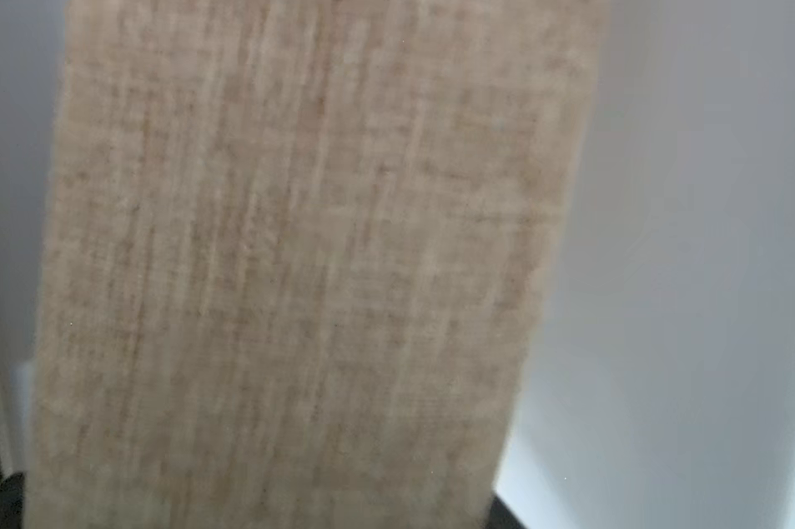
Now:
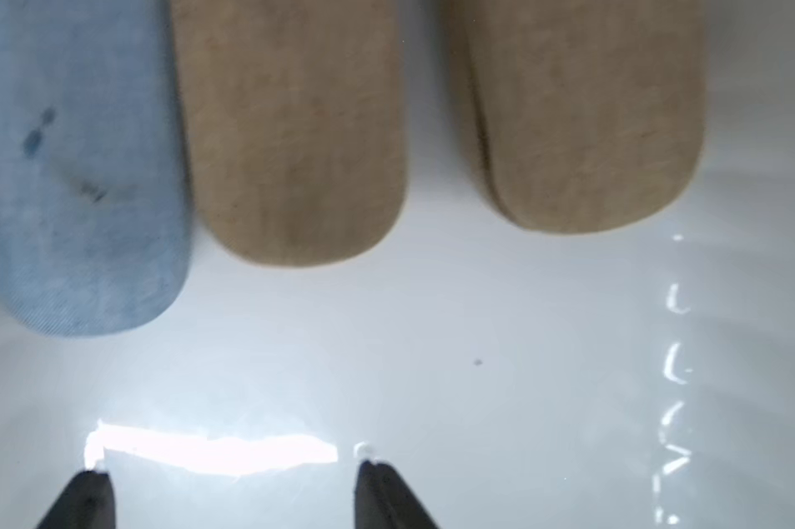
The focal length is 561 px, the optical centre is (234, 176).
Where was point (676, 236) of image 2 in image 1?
hidden
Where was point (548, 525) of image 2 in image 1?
out of view
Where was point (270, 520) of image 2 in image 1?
out of view
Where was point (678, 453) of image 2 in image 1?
out of view
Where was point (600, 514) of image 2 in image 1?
out of view
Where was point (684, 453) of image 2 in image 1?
out of view
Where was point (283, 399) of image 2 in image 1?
out of view
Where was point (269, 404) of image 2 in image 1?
out of view
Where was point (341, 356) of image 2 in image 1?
out of view
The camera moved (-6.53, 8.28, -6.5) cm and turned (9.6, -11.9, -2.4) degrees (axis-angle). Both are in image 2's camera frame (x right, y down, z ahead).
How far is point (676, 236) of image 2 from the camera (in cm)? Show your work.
In image 1: hidden, so can't triangulate
Depth ≈ 18.0 cm
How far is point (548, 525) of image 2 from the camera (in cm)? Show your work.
In image 1: out of view, so can't triangulate
Depth ≈ 18.7 cm
